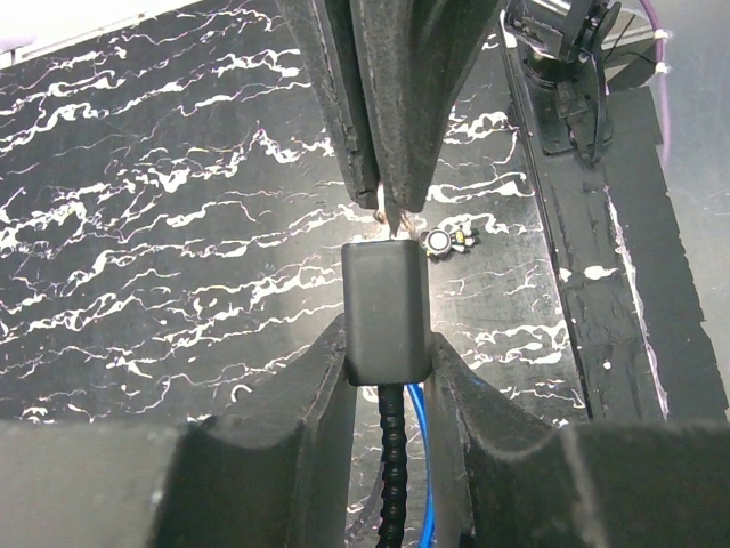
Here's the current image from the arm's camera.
From this vantage point, how far off is pixel <49, 370>? Tell me briefly. -> Roughly 63.1 centimetres.
What's the distance from my viewpoint to pixel <372, 316>? Tell me briefly. -> About 10.3 centimetres.
How far off is pixel <611, 525> from whoever took this picture? Tell me briefly. -> 2.9 centimetres, roughly.
